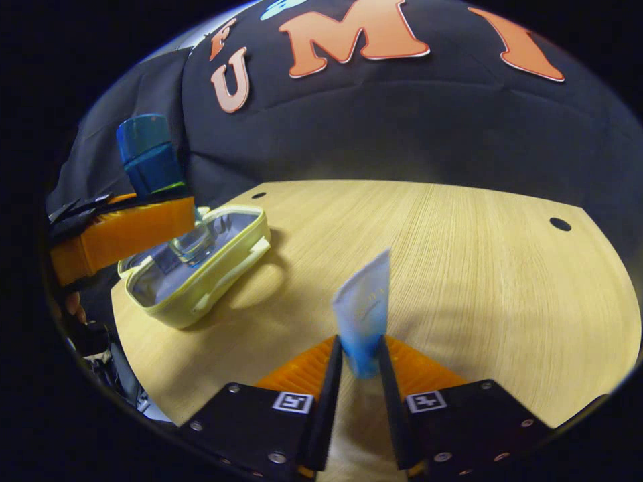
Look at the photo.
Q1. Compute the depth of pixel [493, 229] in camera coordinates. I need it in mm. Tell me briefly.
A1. Depth: 287 millimetres.

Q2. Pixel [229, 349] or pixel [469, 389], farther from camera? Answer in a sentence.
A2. That's pixel [229, 349].

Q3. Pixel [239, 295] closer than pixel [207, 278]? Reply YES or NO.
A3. NO

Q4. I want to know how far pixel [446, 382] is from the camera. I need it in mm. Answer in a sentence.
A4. I'd estimate 68 millimetres.

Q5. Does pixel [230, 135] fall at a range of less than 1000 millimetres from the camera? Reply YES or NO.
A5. YES

